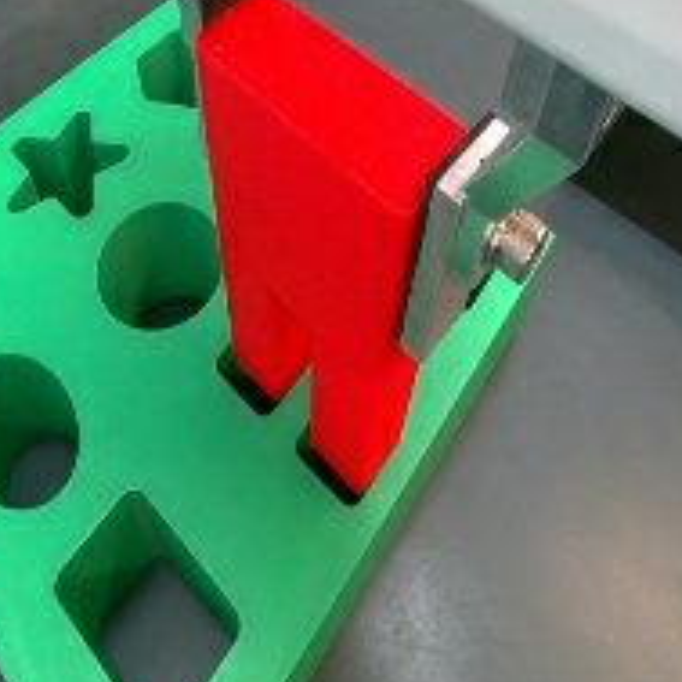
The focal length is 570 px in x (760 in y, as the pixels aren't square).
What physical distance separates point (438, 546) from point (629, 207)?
7.36 inches

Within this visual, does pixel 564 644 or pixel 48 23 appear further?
pixel 48 23

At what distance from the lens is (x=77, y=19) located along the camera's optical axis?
0.339 metres

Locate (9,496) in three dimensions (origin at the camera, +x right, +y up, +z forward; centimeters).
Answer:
(-14.1, -5.0, 22.7)

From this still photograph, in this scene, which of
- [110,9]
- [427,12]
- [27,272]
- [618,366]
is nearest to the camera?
[27,272]

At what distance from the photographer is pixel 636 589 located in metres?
0.233

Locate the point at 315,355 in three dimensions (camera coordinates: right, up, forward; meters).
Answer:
(-0.007, -0.003, 0.161)

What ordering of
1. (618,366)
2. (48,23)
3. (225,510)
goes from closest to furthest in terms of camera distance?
(225,510)
(618,366)
(48,23)

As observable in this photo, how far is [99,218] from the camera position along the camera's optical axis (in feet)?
0.765

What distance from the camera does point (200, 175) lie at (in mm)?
249

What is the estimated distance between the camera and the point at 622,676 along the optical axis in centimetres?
21.8

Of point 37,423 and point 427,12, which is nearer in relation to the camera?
point 37,423

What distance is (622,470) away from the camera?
25.6cm

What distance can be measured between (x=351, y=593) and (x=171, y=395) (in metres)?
0.082

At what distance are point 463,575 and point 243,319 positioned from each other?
11.9 cm

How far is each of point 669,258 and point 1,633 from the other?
329 mm

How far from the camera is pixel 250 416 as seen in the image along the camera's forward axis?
0.197 metres

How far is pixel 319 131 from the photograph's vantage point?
0.118 metres

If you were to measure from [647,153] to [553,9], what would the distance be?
0.270 metres

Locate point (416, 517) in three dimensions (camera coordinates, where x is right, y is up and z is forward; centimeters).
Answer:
(3.1, -5.5, 23.8)

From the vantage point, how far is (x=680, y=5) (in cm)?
6.1

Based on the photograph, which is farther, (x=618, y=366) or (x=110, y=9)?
(x=110, y=9)
